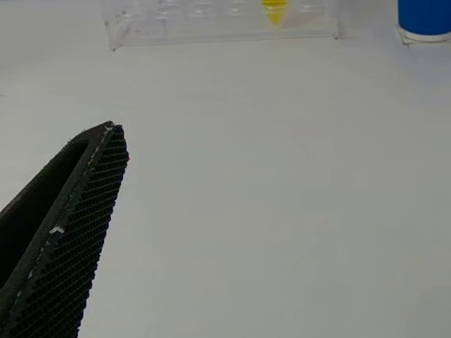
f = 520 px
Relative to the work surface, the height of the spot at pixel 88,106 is 0 mm.
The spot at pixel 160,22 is 17 mm above the work surface.
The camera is 223 mm above the work surface.
